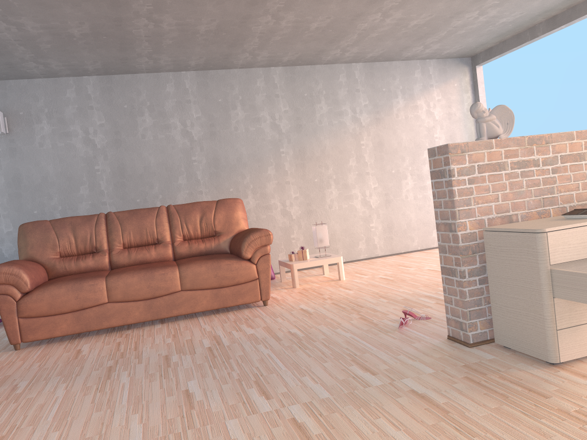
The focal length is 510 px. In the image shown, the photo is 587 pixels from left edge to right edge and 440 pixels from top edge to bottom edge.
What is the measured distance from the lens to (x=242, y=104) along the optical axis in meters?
5.99

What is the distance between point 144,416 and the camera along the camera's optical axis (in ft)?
7.34

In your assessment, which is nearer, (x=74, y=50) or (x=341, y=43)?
(x=74, y=50)

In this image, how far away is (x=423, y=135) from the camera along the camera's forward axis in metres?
6.63

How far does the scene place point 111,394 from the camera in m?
2.58

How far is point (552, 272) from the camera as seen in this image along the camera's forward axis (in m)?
2.20

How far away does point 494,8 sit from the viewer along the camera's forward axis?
16.2 ft

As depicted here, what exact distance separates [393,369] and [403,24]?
3814 mm

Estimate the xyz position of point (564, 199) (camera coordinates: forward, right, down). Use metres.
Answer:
(2.78, 1.48, -0.11)

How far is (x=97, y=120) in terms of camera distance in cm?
555

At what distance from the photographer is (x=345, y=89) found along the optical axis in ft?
20.8

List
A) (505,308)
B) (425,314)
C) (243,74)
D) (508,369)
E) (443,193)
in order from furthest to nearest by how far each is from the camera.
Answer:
1. (243,74)
2. (425,314)
3. (443,193)
4. (505,308)
5. (508,369)

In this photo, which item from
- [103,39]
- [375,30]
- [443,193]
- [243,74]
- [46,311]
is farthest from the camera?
[243,74]

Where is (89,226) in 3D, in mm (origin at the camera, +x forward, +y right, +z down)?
(4614, -1855, 60)

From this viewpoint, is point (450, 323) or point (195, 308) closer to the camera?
point (450, 323)

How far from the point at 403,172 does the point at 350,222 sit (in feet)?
3.21

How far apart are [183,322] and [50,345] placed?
0.98m

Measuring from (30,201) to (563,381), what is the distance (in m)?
5.17

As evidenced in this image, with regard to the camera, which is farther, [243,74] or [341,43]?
[243,74]

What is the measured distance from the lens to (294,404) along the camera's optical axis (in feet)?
7.14

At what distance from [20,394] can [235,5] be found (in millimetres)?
3143

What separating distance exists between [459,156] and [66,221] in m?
3.56

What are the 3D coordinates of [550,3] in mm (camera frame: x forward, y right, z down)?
(4988, 2517, -2123)
